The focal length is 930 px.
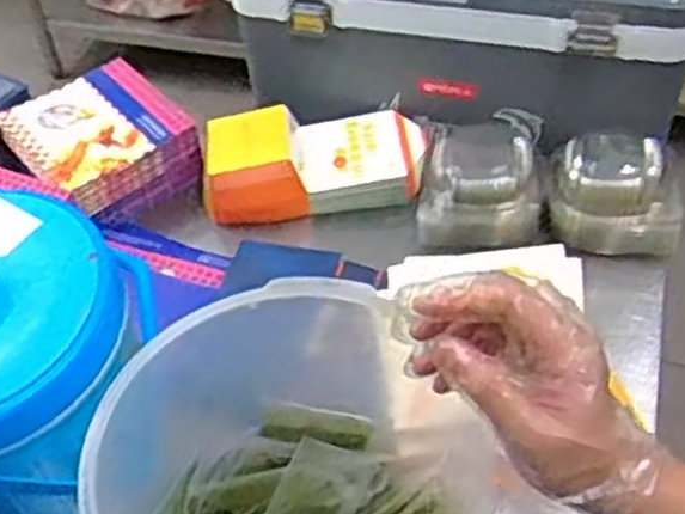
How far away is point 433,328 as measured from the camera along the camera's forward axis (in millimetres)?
483

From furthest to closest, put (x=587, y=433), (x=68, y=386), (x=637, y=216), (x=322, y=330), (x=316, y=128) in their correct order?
1. (x=316, y=128)
2. (x=637, y=216)
3. (x=322, y=330)
4. (x=68, y=386)
5. (x=587, y=433)

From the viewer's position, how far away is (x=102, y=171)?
0.95m

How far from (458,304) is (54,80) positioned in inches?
85.79

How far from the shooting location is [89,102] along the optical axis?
1047 millimetres

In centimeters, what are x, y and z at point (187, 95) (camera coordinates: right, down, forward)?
(-41.1, -42.9, 244.3)

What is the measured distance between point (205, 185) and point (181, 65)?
1457 mm

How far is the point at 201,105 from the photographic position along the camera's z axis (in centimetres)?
246.7

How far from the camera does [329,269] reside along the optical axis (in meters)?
0.93

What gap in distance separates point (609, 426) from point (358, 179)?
0.57 m

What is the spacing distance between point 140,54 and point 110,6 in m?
0.14

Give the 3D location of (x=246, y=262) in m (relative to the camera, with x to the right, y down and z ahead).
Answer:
(-0.096, 0.005, 0.929)

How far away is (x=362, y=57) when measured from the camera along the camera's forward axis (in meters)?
1.02

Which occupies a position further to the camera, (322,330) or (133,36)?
(133,36)

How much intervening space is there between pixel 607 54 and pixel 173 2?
1.57 metres

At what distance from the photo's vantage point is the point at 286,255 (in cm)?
93.3

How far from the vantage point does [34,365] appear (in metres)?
0.62

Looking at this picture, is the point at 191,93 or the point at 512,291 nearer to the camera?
the point at 512,291

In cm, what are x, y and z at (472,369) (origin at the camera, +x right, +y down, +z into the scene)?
(6.4, 5.5, 45.8)

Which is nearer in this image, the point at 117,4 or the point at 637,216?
the point at 637,216

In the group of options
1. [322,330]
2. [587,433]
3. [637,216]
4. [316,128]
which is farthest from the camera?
[316,128]

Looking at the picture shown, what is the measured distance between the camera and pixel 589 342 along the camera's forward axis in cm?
45.9

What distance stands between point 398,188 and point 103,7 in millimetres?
1581
